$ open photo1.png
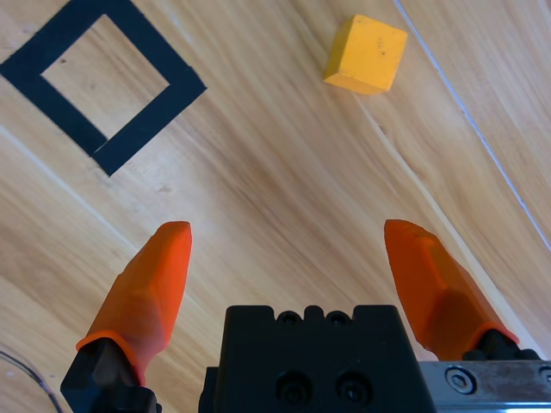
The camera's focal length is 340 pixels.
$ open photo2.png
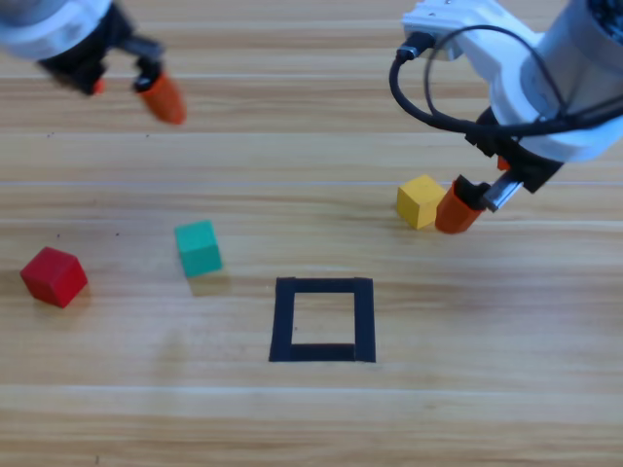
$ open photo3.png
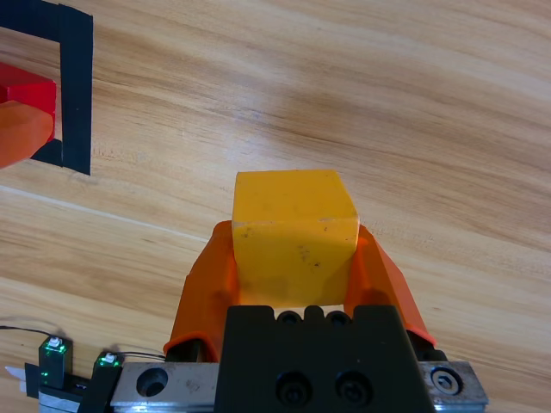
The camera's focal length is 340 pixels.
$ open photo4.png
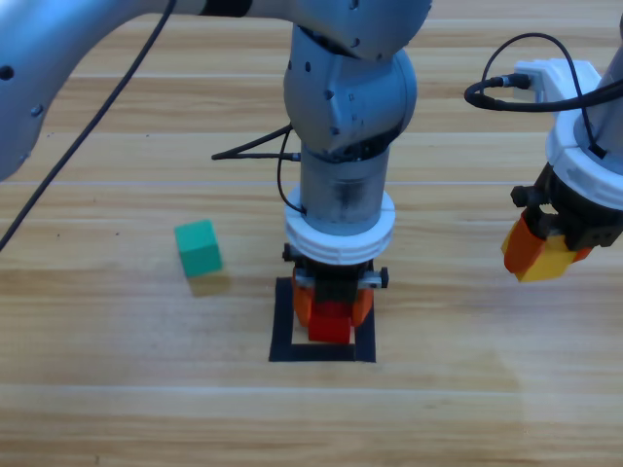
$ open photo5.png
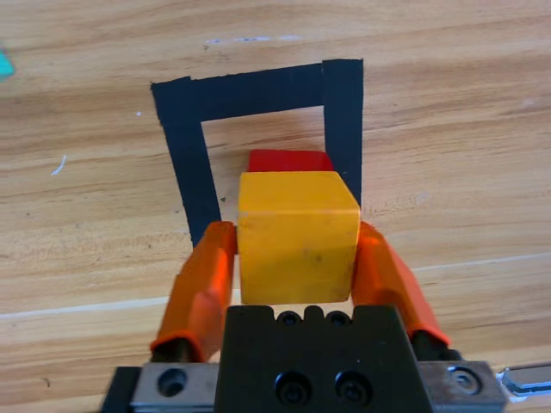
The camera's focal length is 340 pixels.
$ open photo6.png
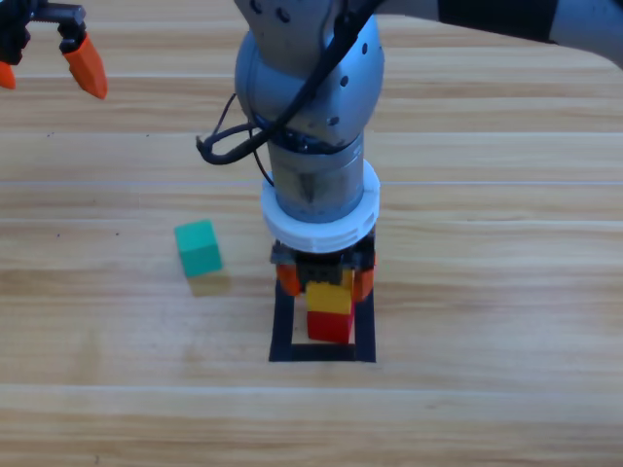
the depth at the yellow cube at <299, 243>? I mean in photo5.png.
approx. 12.2 centimeters

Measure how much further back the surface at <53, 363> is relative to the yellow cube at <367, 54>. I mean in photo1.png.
approx. 6.3 centimeters

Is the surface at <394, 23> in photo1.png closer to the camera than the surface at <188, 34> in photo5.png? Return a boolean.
false

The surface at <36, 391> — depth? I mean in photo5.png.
approx. 26.1 centimeters

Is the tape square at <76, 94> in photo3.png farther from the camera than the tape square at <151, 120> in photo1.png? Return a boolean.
false

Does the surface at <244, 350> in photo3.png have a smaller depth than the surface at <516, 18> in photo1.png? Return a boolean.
true

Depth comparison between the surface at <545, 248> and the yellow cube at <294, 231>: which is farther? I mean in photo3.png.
the surface at <545, 248>

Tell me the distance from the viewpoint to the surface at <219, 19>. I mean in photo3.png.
approx. 18.9 centimeters

